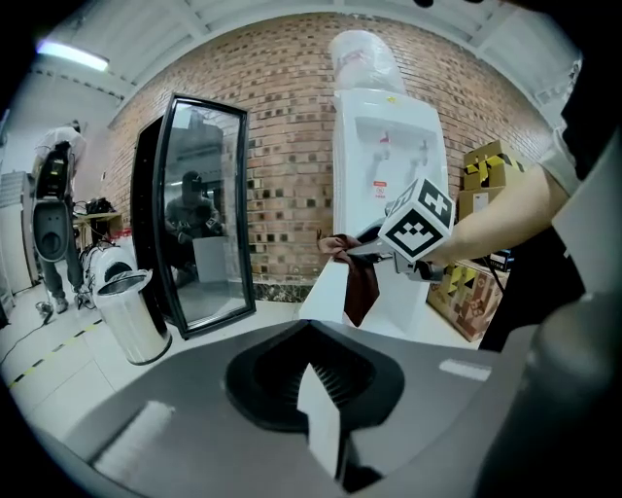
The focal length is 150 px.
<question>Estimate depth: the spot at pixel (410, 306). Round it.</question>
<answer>46 cm</answer>
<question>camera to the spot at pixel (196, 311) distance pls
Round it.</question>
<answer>53 cm</answer>
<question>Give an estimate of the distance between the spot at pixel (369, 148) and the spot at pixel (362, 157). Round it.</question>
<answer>3 cm</answer>
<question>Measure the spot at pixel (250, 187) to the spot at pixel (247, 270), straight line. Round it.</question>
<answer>46 cm</answer>
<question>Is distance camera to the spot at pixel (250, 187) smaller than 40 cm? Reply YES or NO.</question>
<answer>NO</answer>
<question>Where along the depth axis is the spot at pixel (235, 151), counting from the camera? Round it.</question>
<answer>57 cm</answer>
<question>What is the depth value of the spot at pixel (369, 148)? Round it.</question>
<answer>32 cm</answer>
